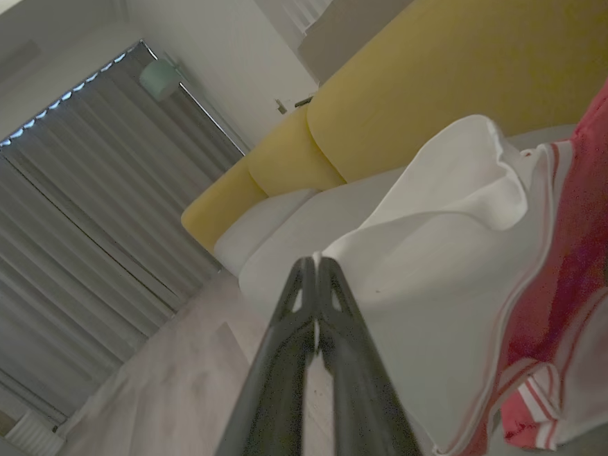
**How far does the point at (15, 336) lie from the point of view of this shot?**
roughly 276 cm

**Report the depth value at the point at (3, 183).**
roughly 274 cm

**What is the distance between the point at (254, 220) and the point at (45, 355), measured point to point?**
roughly 236 cm

